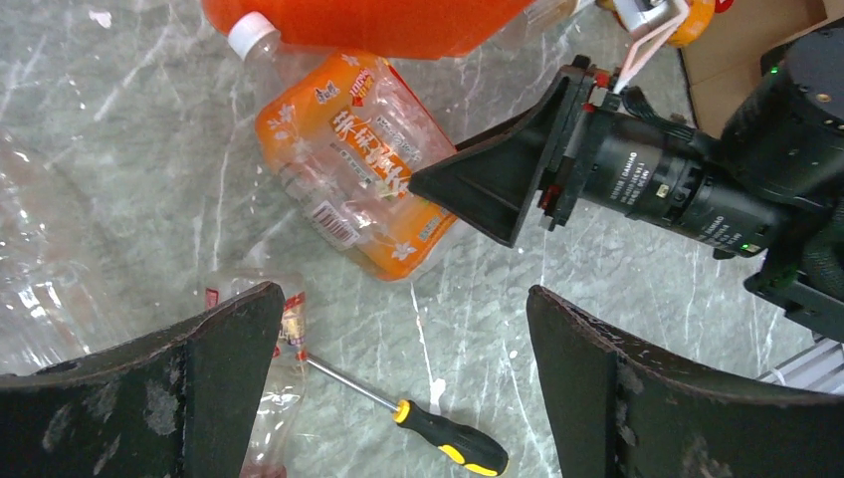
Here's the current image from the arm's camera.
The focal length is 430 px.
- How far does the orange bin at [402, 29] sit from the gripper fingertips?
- Approximately 25.3 centimeters.
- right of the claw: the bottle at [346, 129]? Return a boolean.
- False
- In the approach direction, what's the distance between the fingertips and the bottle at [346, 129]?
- Approximately 14.8 centimeters.
